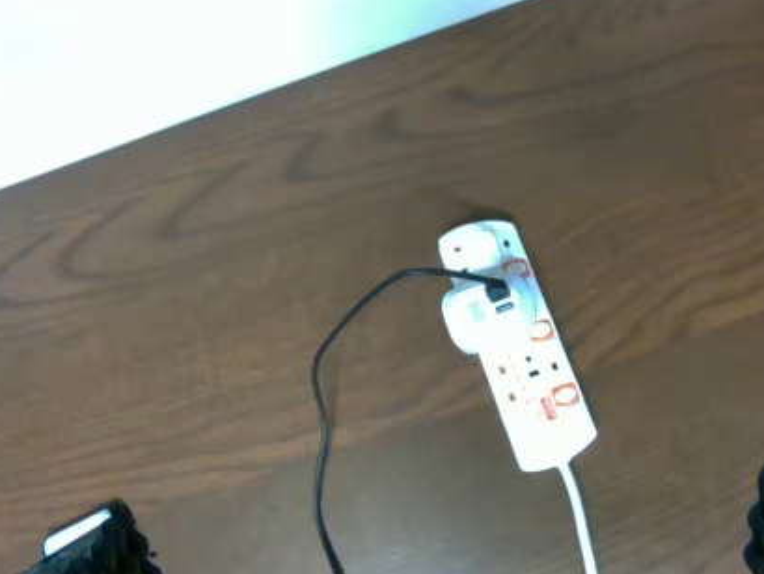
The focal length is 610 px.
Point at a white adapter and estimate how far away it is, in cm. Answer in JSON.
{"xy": [504, 330], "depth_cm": 45.3}
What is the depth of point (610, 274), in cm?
51.0
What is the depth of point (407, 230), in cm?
53.9
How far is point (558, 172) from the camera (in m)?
0.53
